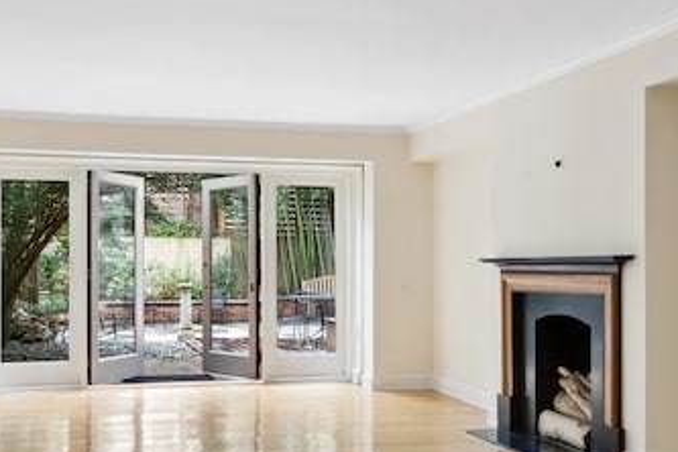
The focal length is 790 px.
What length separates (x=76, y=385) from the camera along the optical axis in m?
6.93

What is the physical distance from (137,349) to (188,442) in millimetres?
2754

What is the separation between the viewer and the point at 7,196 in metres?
6.80

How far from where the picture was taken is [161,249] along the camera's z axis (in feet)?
30.4

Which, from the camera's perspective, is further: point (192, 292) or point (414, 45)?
point (192, 292)

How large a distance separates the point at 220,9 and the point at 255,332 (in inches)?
170

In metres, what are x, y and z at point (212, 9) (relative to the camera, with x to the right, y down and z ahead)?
(-0.61, -1.03, 3.78)

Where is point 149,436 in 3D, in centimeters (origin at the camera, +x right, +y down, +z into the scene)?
(-126, 140, 512)

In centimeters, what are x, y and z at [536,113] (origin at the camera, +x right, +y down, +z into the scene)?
(128, -73, 536)

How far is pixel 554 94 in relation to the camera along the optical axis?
5179mm

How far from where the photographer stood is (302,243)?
7.66m

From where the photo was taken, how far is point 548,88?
17.2ft

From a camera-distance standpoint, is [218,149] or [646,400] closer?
[646,400]

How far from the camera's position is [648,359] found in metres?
4.31

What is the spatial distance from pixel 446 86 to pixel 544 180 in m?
0.96

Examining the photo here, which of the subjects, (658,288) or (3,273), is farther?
(3,273)

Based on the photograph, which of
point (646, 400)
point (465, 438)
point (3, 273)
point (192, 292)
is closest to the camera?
point (646, 400)

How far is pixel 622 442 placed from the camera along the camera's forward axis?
4.47m

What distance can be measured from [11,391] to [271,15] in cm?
449

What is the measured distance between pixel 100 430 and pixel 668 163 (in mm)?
3890

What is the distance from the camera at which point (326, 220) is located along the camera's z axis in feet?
25.4

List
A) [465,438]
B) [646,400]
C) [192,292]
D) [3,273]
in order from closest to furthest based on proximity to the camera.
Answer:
[646,400] < [465,438] < [3,273] < [192,292]

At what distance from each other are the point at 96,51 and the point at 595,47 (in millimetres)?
2830
